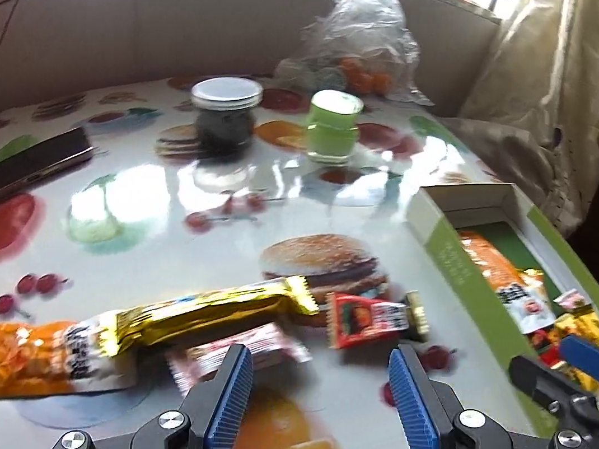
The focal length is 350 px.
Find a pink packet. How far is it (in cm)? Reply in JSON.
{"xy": [272, 343], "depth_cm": 18.7}
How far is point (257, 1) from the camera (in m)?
0.438
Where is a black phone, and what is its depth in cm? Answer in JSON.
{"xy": [29, 169], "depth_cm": 25.3}
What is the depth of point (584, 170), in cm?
54.5
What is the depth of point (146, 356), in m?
0.183
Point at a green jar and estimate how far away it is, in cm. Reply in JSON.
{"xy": [335, 124], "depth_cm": 31.8}
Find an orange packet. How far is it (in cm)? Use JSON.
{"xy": [41, 358], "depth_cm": 15.4}
